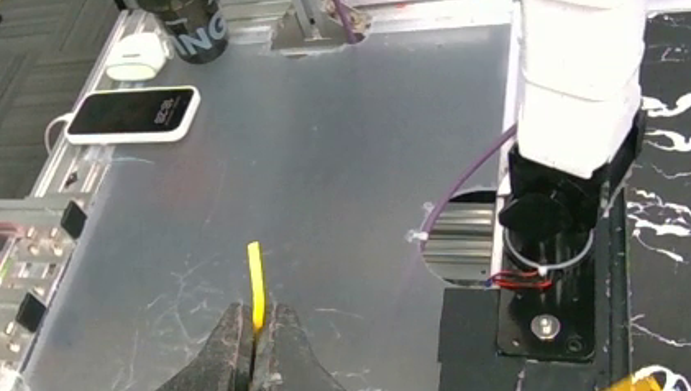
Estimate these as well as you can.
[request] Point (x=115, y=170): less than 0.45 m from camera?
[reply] no
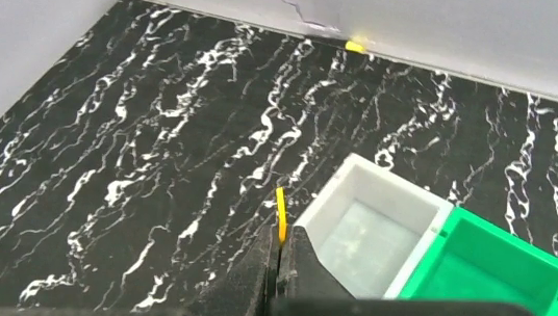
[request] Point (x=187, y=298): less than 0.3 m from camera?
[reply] no
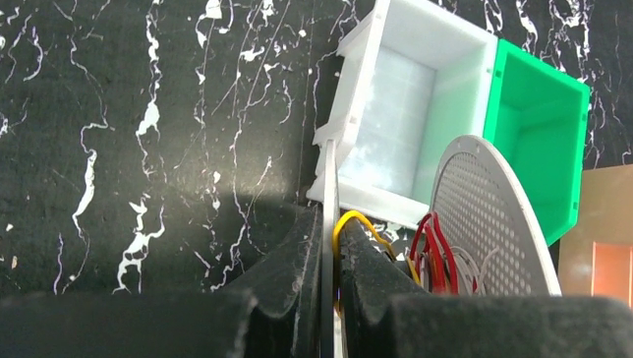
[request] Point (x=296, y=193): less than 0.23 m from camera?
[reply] no
